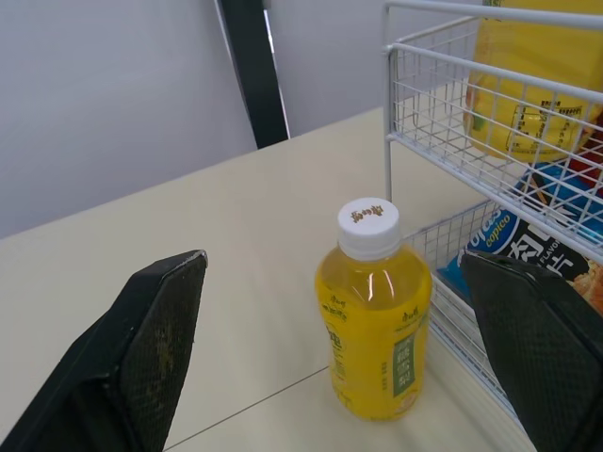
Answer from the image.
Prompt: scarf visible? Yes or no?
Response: no

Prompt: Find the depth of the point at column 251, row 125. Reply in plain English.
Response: 724mm or so.

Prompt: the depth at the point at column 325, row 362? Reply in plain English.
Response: Depth: 288mm.

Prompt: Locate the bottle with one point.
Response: column 372, row 321

